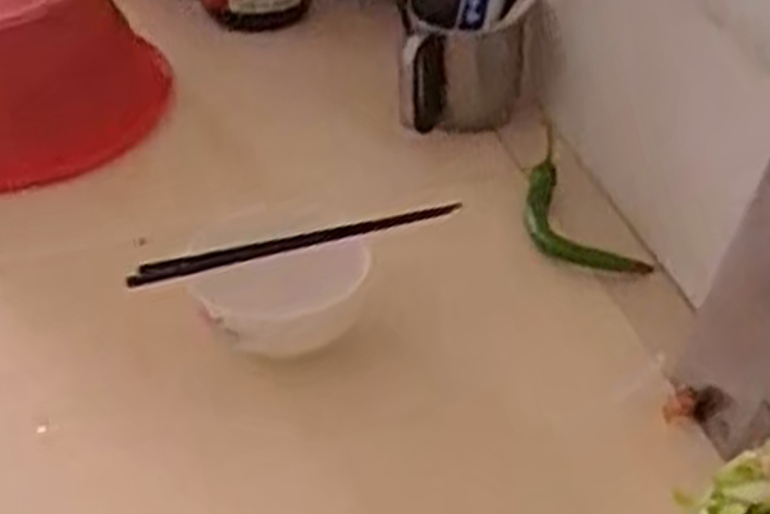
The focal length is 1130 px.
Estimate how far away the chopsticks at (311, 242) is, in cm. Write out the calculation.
Edges: (125, 280), (459, 210)
Physical size: about 24.2 cm
Size in the image = sqrt((459 - 125)^2 + (280 - 210)^2) = 341 px
Depth = focal length * physical size / size in the image = 1130 * 24.2 / 341 = 80.2 cm
